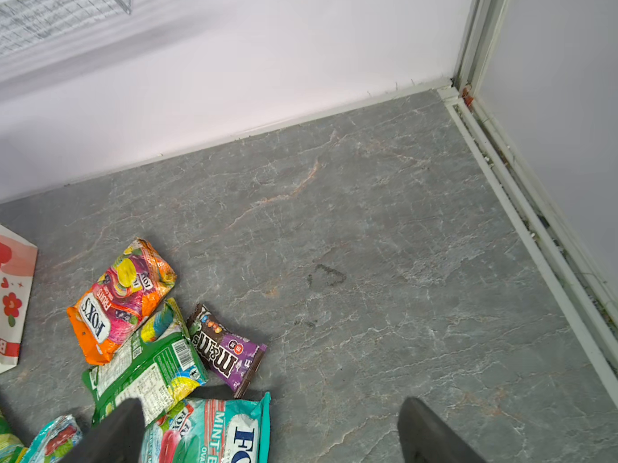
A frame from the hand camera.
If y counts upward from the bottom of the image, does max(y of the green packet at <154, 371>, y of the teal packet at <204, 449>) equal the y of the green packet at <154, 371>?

yes

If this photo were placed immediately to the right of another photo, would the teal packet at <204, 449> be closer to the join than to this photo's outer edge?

yes

